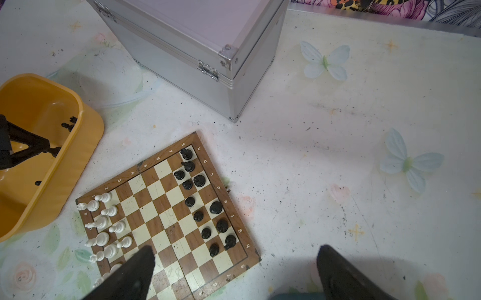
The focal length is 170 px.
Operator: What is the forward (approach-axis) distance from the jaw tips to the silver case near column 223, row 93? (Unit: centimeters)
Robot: The silver case near column 223, row 93: 20.1 centimeters.
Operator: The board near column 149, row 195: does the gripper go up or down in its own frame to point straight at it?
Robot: In the gripper frame, the vertical direction toward the board near column 149, row 195 is down.
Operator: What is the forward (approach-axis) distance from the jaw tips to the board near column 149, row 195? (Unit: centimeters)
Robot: The board near column 149, row 195: 17.7 centimeters.
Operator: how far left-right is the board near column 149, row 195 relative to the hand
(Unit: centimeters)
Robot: 14.8 centimeters to the left.
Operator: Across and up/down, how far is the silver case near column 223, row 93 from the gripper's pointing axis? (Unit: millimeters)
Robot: It's 16 millimeters to the left and 56 millimeters up.
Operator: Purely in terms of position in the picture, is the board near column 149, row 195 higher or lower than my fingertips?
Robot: The board near column 149, row 195 is higher in the picture.
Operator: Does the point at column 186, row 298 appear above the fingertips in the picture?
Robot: No.
